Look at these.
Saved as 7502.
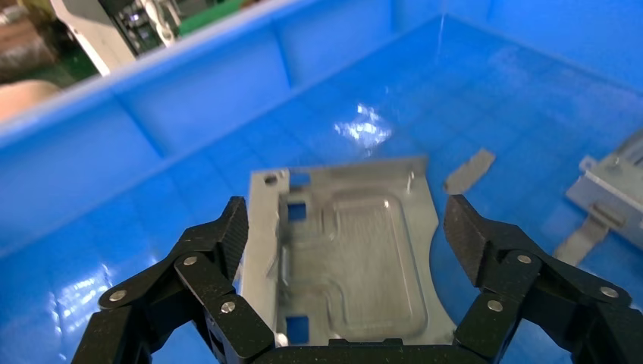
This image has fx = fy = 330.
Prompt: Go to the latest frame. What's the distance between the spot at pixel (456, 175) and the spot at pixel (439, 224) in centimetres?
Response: Roughly 5.9 cm.

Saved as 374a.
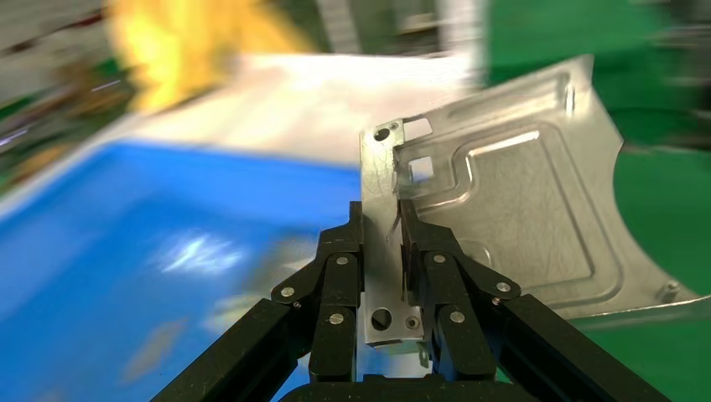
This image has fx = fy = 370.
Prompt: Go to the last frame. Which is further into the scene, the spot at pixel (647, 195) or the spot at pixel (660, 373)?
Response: The spot at pixel (647, 195).

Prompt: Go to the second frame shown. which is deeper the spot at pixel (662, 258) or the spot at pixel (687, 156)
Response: The spot at pixel (687, 156).

